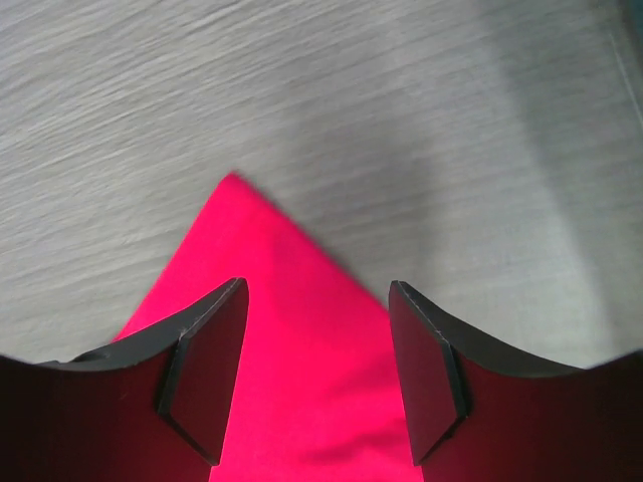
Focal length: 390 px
What's the camera's distance to pixel (x=325, y=392) in cm? Digits only. Answer: 18.8
Pixel (x=217, y=24) is how far from the camera in cm? Digits only. Answer: 17.4
Where along the depth axis is pixel (x=280, y=62), counting from the camera in cm? Digits only. Answer: 16.9
Pixel (x=513, y=191) — depth in cm? Digits only. Answer: 15.3
Looking at this photo, what's the depth of pixel (x=225, y=212) in cm? Digits only. Answer: 18.7
